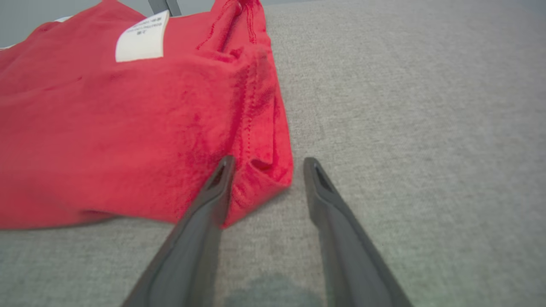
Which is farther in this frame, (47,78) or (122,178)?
(47,78)

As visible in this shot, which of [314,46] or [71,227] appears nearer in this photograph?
[71,227]

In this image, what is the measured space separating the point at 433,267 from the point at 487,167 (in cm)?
5.6

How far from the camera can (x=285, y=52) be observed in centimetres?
15.6

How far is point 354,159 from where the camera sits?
0.318 ft

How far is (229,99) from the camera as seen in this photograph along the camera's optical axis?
10.1cm

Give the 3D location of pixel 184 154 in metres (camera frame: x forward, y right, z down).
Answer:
(0.092, -0.039, 0.002)

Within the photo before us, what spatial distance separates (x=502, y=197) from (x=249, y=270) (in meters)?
0.11

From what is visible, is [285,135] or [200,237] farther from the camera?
[285,135]

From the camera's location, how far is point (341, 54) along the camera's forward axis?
0.489 ft

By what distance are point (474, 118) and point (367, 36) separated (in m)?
0.10

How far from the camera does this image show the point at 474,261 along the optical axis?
0.07 m

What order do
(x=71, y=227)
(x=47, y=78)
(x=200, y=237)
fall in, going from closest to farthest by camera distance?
(x=200, y=237) < (x=71, y=227) < (x=47, y=78)

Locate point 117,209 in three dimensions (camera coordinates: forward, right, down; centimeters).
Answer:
(8.5, -6.4, 2.4)

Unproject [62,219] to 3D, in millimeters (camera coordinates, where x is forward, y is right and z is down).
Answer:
(87, -92, 30)

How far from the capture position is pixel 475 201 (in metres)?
0.08

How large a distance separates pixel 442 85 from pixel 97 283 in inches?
7.82

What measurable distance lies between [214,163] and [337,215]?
57 millimetres

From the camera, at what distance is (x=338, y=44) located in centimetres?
15.7

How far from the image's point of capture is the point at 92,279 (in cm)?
7.6

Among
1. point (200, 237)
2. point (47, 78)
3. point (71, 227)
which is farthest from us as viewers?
point (47, 78)

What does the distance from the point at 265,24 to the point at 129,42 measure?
0.406 ft

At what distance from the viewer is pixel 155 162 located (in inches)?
3.53
